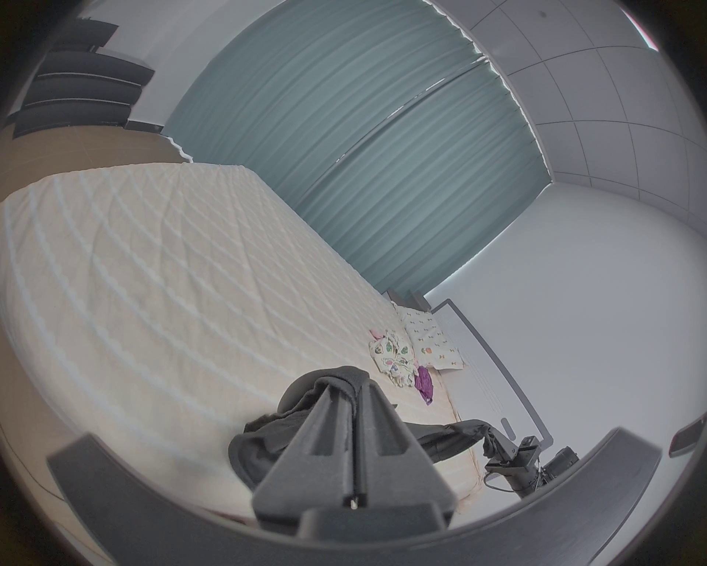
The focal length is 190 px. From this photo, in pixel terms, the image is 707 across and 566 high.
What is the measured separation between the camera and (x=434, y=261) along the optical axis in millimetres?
1946

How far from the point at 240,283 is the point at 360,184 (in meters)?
1.42

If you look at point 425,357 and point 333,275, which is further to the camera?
point 425,357

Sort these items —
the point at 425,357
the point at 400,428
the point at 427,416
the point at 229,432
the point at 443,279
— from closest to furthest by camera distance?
the point at 400,428, the point at 229,432, the point at 427,416, the point at 425,357, the point at 443,279

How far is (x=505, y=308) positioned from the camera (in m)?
1.26

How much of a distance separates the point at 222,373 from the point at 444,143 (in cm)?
208.0

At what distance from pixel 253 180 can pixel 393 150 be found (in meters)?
1.15

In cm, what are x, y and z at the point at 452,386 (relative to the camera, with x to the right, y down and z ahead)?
(72.0, 74.8, 118.4)

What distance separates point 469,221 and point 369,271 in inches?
46.41

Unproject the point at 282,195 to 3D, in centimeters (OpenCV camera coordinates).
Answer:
(-61.8, -77.2, 153.9)

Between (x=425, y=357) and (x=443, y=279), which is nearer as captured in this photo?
(x=425, y=357)

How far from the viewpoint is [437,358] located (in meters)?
1.20

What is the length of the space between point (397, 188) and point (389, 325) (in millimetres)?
1174

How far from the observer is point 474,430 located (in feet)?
0.69

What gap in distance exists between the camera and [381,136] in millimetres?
1352

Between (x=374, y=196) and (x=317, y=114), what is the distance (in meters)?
0.87

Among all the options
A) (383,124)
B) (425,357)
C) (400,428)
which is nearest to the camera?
(400,428)

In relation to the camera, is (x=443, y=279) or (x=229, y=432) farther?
(x=443, y=279)

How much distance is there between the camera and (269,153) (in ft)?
4.48

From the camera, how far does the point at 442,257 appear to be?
192.7cm

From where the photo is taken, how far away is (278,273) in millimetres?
639

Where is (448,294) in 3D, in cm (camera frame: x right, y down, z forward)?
(99.5, 11.8, 185.1)

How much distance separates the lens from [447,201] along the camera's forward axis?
163.8 centimetres
